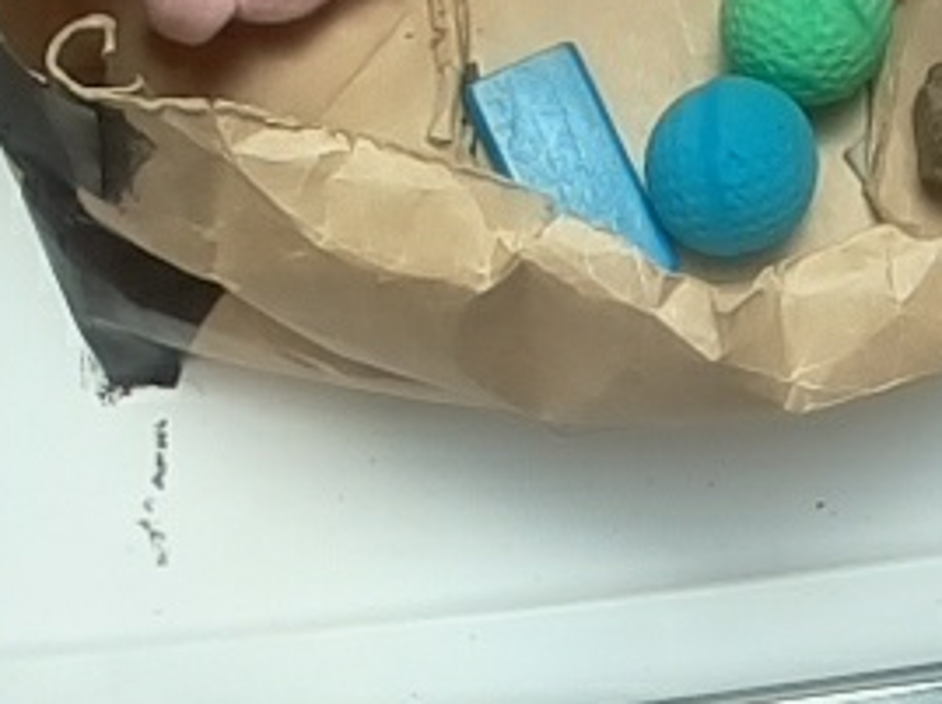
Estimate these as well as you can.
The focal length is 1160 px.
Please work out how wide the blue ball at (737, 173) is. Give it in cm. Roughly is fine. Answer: 4 centimeters
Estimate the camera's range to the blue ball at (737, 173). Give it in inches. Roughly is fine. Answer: 11 inches
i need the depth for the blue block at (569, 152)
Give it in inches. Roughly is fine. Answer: 11 inches
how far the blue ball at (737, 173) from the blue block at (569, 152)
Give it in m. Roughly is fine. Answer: 0.04 meters
